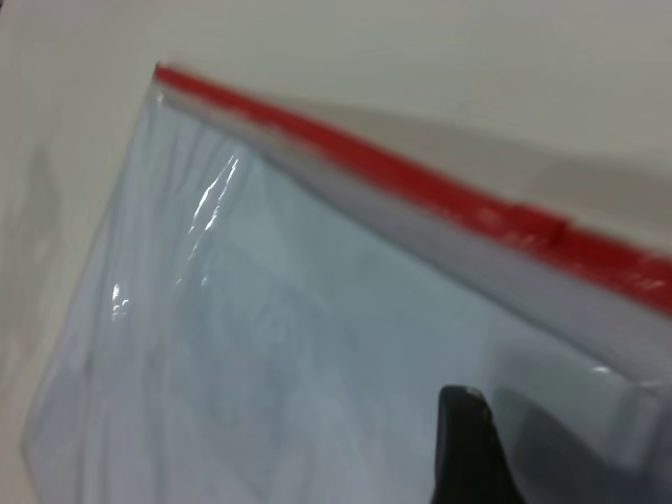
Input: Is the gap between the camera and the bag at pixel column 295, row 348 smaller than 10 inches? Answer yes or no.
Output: yes
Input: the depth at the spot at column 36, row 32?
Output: 516 millimetres
